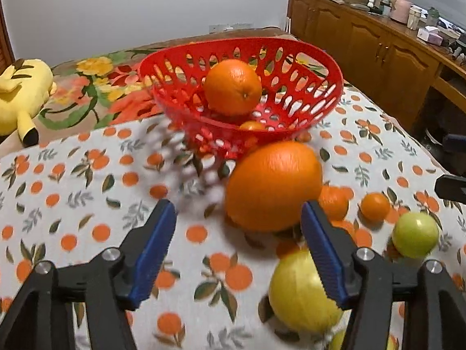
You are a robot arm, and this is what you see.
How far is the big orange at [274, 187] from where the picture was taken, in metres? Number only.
0.191
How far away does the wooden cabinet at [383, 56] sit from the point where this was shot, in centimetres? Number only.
131.6
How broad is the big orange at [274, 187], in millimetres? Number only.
82
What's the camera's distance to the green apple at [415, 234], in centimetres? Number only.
18.6
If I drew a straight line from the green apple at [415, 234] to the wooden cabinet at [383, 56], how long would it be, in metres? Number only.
1.477
